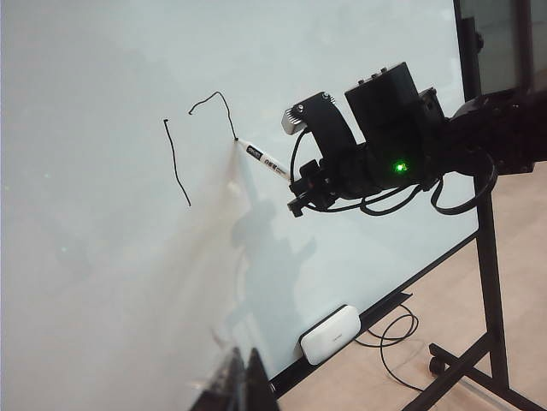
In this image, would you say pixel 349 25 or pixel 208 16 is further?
pixel 349 25

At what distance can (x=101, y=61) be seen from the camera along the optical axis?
1.558 ft

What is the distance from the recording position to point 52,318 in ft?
1.66

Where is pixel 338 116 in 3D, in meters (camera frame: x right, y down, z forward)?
(0.067, -0.104, 0.451)

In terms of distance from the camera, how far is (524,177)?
8.062 feet

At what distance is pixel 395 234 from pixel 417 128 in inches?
19.07

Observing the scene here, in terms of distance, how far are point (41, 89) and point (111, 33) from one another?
0.11 metres

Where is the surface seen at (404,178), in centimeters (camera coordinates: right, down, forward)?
(11.9, -2.7, 37.2)

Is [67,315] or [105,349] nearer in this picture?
[67,315]

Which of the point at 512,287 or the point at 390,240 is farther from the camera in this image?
the point at 512,287

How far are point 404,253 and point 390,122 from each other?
1.749 ft

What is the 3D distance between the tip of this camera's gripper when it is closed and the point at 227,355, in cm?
60.4

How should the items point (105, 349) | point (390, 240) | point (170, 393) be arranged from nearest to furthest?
point (105, 349) < point (170, 393) < point (390, 240)

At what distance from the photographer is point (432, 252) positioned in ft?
2.87

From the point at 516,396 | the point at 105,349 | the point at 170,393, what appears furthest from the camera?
the point at 516,396

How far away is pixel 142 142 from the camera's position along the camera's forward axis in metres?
0.52

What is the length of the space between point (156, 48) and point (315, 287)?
0.47 meters

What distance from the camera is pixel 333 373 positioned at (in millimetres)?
1552

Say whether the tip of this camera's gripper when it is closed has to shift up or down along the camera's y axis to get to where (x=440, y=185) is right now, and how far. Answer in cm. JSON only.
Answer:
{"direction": "up", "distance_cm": 5.8}

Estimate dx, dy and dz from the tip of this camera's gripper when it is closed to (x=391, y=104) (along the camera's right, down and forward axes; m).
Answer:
(0.107, -0.129, 0.252)

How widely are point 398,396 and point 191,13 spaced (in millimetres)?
1370

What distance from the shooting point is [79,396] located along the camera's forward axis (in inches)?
21.43

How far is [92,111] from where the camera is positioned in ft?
1.58

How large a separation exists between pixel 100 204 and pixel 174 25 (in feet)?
0.83

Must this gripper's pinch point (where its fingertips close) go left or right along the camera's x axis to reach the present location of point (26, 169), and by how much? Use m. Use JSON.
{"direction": "left", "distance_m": 0.290}

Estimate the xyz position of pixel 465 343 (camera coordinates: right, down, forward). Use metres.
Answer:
(0.701, 0.521, 1.483)

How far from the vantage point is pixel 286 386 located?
2.300 feet
